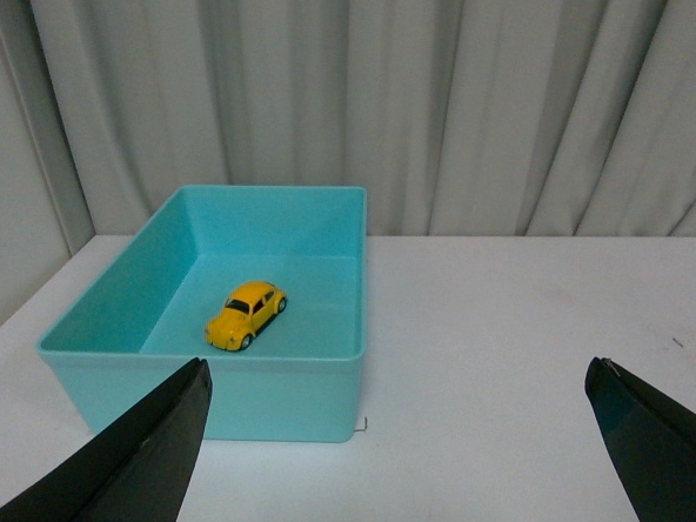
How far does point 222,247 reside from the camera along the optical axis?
0.623 meters

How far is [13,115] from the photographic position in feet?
1.763

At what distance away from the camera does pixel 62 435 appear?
386mm

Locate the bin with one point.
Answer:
(269, 392)

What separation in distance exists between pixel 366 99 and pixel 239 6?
166 millimetres

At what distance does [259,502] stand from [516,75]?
0.495 metres

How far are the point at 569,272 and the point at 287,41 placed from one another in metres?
0.474

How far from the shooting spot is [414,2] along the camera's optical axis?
49.3cm

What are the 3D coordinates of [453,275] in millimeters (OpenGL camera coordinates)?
(143, -20, -636)

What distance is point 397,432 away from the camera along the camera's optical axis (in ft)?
1.298

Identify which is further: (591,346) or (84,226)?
(84,226)

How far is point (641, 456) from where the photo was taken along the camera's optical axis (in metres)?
0.084

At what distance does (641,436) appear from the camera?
3.32 inches

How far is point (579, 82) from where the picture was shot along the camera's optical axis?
54.4 cm

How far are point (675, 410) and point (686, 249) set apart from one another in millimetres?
760

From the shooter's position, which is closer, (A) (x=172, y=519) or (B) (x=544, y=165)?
(A) (x=172, y=519)

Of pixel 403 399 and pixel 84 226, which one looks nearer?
pixel 403 399

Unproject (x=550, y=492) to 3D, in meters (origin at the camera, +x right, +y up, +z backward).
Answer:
(0.153, -0.174, -0.349)
